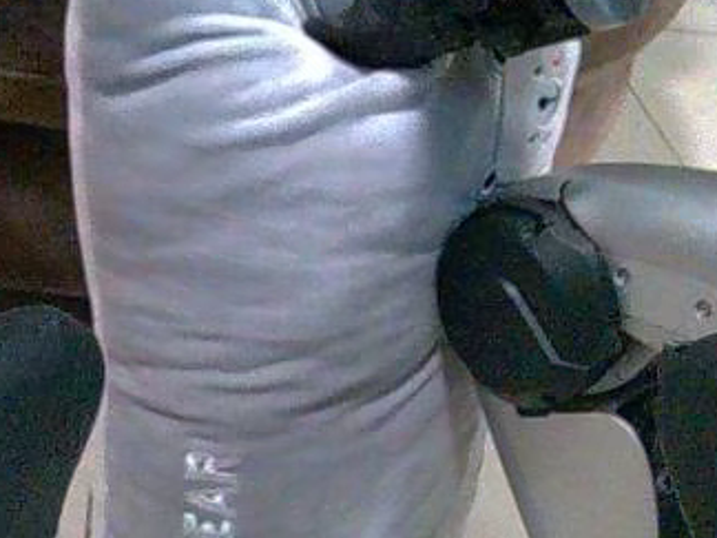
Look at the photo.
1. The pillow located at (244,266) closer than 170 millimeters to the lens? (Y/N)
N.
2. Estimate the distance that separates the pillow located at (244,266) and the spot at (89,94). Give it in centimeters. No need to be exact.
Approximately 9 centimeters.
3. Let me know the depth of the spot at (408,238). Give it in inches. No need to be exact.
Depth: 15 inches.
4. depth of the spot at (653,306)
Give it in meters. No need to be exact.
Depth: 0.35 meters.
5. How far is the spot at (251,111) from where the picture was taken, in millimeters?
I'd estimate 352 millimeters.
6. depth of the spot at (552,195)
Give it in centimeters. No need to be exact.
Looks like 38 centimeters.
